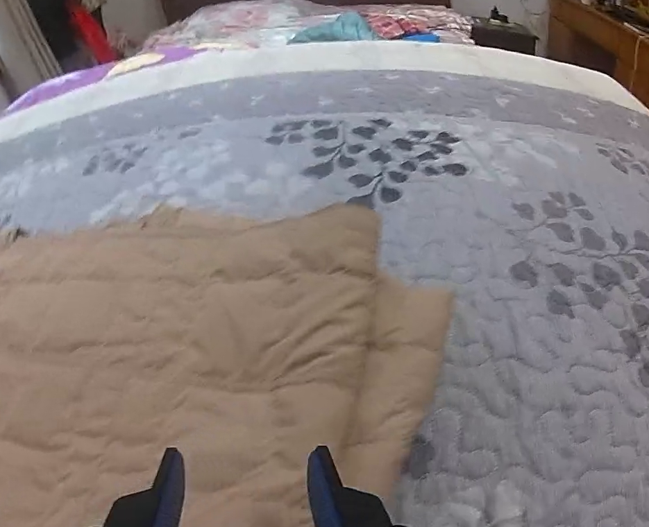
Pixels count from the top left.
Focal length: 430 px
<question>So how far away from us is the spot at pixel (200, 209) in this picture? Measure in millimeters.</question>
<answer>Around 326 millimeters</answer>
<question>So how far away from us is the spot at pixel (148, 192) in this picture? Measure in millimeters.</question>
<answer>Around 391 millimeters</answer>
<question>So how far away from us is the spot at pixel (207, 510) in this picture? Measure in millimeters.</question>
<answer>Around 144 millimeters</answer>
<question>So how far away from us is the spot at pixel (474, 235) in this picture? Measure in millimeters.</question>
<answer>Around 315 millimeters</answer>
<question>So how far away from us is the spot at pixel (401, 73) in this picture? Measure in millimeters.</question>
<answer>Around 557 millimeters</answer>
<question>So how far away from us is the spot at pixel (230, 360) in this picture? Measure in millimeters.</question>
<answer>Around 196 millimeters</answer>
